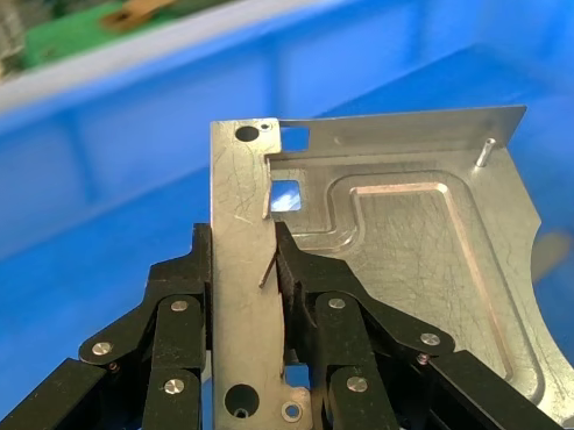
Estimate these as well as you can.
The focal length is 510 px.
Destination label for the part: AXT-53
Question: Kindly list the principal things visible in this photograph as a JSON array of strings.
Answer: ["black gripper fingers", "bent sheet-metal part", "blue plastic container", "blurred green object"]

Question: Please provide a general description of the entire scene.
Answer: A black robotic gripper is positioned around the edge of a silver sheet-metal part that has holes, a raised contour and visible scratches. Blue plastic surfaces, apparently those of a container, surround the part. A blurred green object appears in the upper left corner.

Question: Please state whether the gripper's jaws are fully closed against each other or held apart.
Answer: The gripper's jaws are held apart, with part of a metal piece between them.

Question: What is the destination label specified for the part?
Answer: The specified destination label is AXT-53.

Question: Next: pixel (43, 317) or pixel (487, 29), which is closer to the camera? Use a full sentence.
Answer: Checking pixel (43, 317) against pixel (487, 29), the one with less depth is pixel (43, 317).

Question: Compare pixel (412, 327) with pixel (429, 0): which one is closer to the camera? Use a full sentence.
Answer: When pixel (412, 327) and pixel (429, 0) are compared by distance to the camera, the closer is pixel (412, 327).

